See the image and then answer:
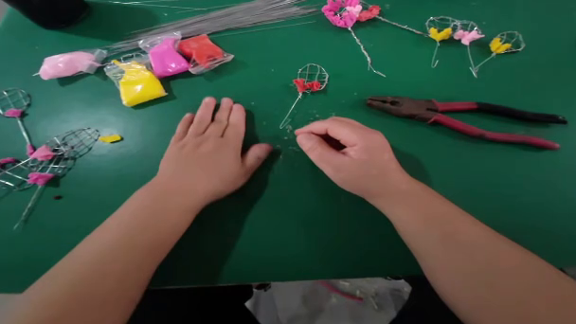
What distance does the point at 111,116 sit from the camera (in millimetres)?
353

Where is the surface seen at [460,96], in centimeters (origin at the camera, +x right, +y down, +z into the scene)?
(20.2, -9.9, 33.7)

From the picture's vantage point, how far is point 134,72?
0.345 meters

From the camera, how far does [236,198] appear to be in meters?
0.309

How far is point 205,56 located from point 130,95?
110mm

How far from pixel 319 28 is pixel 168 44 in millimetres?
207

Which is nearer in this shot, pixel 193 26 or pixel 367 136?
pixel 367 136

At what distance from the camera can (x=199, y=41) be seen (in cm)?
34.3

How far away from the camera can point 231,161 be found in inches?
11.34

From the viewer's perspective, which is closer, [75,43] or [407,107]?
[407,107]

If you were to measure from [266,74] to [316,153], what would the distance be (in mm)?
165

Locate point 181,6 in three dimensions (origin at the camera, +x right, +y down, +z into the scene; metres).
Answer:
(-0.162, -0.303, 0.383)

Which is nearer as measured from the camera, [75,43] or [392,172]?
[392,172]

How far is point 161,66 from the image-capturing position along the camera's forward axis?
340 mm

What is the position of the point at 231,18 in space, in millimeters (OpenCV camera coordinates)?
(-82, -268, 375)

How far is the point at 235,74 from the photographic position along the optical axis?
35.8 cm

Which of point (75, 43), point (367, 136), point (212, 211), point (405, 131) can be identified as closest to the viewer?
point (367, 136)

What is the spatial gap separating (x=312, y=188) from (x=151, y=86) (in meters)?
0.245

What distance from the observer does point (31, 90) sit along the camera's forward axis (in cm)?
35.9

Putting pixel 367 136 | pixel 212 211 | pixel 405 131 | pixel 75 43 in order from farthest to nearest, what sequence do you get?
pixel 75 43 → pixel 405 131 → pixel 212 211 → pixel 367 136

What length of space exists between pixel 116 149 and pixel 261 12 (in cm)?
30.9

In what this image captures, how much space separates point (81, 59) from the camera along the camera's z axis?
1.128 feet

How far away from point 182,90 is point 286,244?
0.835ft
